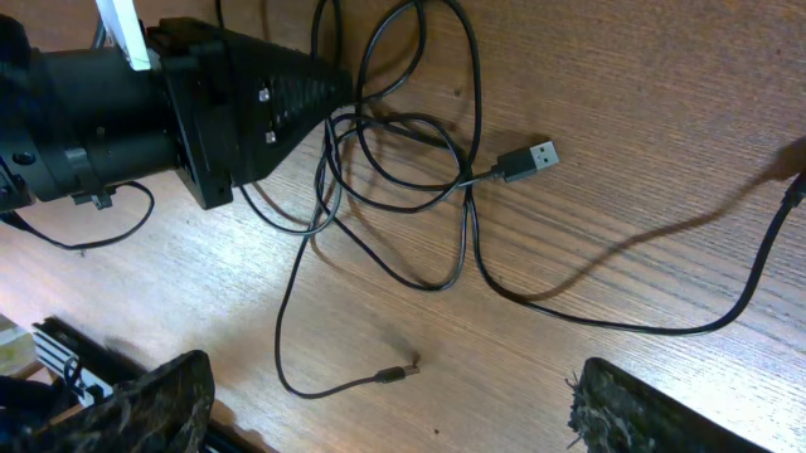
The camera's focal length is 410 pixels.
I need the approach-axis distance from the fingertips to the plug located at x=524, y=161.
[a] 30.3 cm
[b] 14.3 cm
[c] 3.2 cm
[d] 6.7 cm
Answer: b
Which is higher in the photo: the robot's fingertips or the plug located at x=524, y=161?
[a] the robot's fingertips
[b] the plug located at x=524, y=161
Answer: b
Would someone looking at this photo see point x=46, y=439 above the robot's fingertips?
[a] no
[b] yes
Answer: a
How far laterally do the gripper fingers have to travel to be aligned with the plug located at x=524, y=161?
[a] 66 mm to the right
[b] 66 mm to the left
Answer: a
